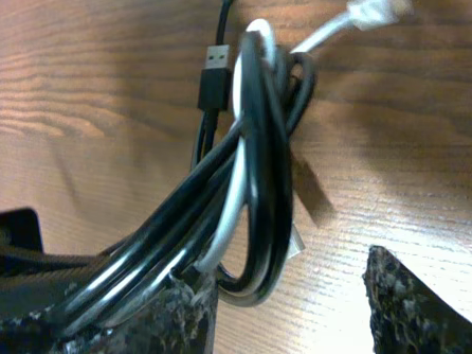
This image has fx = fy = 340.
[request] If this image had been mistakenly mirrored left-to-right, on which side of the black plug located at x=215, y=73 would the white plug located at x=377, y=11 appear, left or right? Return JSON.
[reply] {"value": "left"}
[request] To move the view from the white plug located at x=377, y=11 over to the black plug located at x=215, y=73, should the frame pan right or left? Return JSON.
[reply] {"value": "left"}
